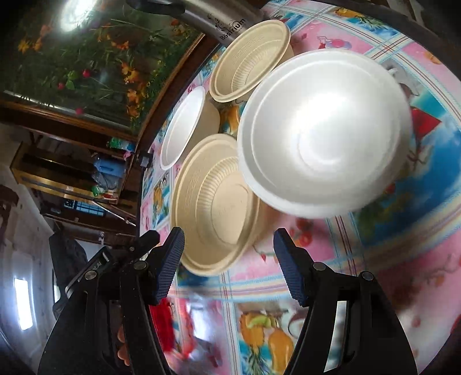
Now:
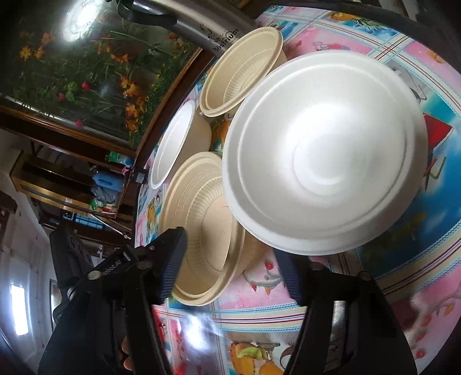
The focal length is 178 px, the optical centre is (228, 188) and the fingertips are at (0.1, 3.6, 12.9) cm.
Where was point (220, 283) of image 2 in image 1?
[233, 255]
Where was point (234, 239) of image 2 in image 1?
[249, 215]
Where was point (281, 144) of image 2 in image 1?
[289, 130]
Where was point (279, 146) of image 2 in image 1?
[287, 131]
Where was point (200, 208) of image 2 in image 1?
[211, 187]
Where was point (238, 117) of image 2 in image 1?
[250, 104]
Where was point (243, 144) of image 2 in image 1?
[255, 128]
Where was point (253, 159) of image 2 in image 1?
[265, 141]
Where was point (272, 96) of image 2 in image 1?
[280, 87]
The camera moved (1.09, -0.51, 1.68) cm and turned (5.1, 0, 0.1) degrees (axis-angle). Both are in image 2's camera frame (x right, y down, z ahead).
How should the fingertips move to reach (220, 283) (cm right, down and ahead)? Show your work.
In image 1: (233, 255)
Lens distortion: too large to triangulate
Estimated depth ≈ 11.0 cm
Right of the camera ≈ -0.5 cm
Down from the camera ≈ 6.5 cm
Offset = (right, down, depth) − fingertips = (-0.5, 6.5, 11.0) − (0.1, 3.6, 12.9) = (-0.6, 2.9, -1.9) cm
If I closed now, would that point be between the fingertips? no
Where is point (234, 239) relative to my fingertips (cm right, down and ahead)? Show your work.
In image 1: (249, 215)
Lens distortion: small
With the camera's turn undone = (249, 215) rotated by (-5.1, 0, -0.1) degrees = (249, 231)
Parallax in x = 249 − 234 = 15 px
Pixels from centre = 249 − 228 = 21 px
Depth = (focal length × move right − pixels from centre × move ahead) ÷ parallax = (178 × 1.09 − 21 × 1.68) ÷ 15 = (194.02 − 35.28) ÷ 15 = 158.74 ÷ 15 = 10.6 cm
Right of the camera = (x − centre x) × depth ÷ focal length = (234 − 228) × 10.6 ÷ 178 = 0.4 cm
Down from the camera = (y − centre y) × depth ÷ focal length = (239 − 188) × 10.6 ÷ 178 = 3.0 cm
Offset = (right, down, depth) − fingertips = (0.4, 3.0, 10.6) − (0.1, 3.6, 12.9) = (0.3, -0.6, -2.3) cm
If I closed now, would that point be between the fingertips? maybe
